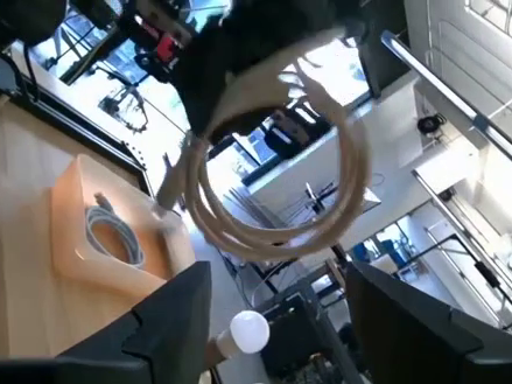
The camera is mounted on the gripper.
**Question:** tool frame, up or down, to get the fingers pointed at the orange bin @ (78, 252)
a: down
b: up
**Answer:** a

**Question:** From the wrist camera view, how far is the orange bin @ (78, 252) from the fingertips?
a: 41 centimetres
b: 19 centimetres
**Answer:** a

